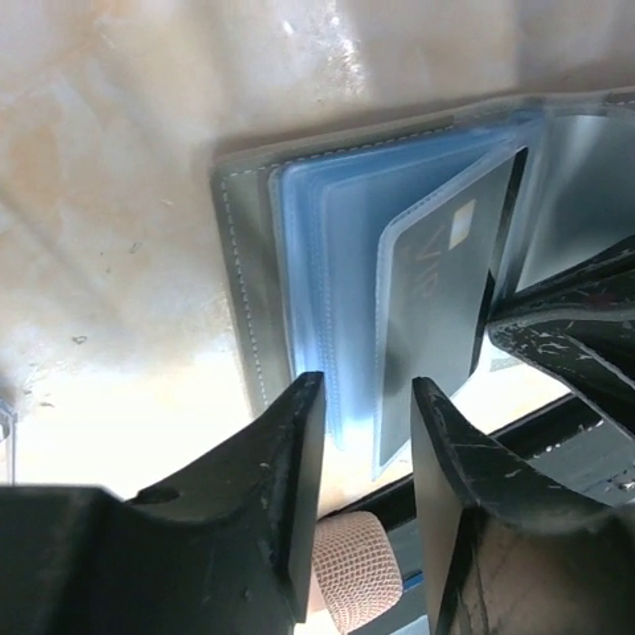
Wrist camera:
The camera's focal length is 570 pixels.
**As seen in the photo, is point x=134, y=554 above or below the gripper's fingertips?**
Below.

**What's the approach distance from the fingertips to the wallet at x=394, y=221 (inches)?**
About 0.6in.

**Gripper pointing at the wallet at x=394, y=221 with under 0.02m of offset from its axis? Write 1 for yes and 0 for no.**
0

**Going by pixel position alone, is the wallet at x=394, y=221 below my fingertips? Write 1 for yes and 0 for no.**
0.

